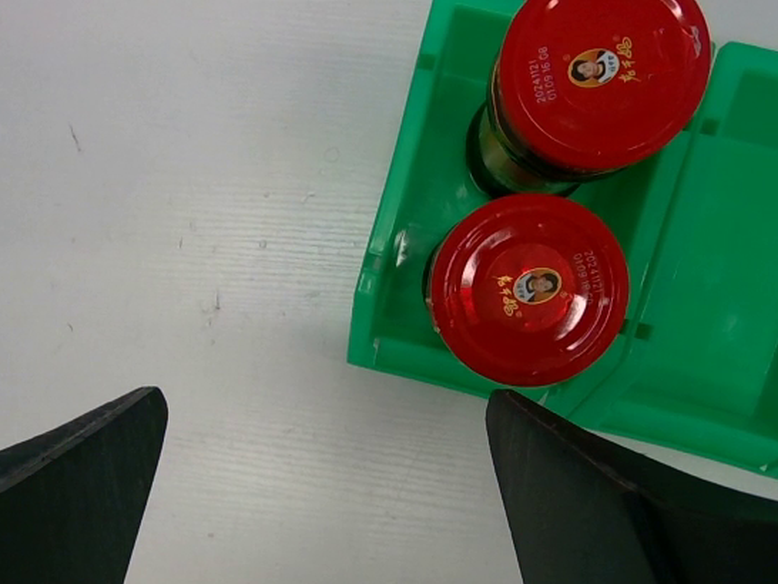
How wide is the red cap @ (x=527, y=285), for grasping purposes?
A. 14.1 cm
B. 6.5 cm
B. 6.5 cm
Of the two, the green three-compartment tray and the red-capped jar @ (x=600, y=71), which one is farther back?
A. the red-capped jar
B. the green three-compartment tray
B. the green three-compartment tray
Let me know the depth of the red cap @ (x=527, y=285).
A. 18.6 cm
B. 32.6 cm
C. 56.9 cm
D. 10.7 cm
A. 18.6 cm
